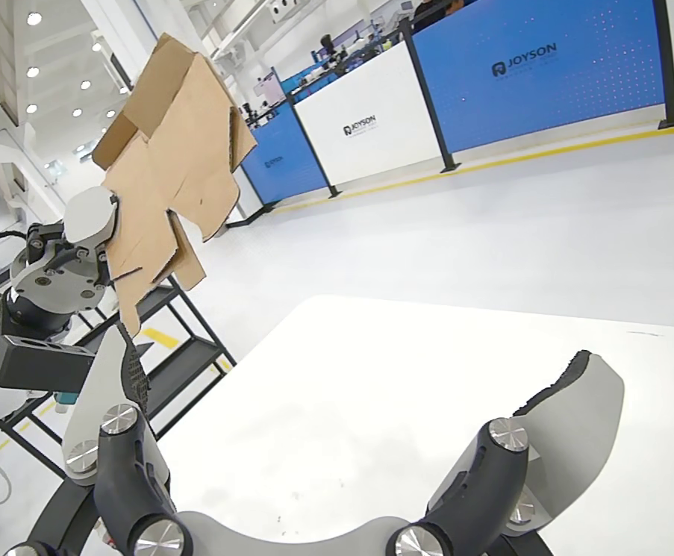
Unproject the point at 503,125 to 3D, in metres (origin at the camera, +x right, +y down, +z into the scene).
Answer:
(1.160, -1.080, 2.780)

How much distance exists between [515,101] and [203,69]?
115.53 inches

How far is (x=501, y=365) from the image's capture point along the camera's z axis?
49.4cm

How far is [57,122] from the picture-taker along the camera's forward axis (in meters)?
4.686

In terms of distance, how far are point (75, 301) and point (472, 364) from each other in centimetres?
48.5

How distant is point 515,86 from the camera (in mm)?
2601

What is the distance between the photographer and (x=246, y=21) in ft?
16.929

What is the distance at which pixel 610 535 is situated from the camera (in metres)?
0.292

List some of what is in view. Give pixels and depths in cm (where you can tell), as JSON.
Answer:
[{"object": "carton", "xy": [173, 161], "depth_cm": 22.9}, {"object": "black rack", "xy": [186, 348]}]

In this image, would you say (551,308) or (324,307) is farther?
(551,308)

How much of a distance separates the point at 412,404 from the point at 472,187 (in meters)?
2.509

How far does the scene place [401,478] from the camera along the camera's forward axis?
40.6 cm

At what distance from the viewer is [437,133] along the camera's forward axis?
10.203ft

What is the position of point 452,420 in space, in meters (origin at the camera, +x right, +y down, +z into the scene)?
(0.138, 0.184, 0.449)

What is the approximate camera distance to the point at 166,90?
0.247 meters

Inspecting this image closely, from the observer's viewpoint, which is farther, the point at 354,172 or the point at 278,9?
the point at 278,9

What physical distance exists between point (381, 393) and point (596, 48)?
2.654 metres

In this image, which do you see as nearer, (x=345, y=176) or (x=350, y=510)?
(x=350, y=510)
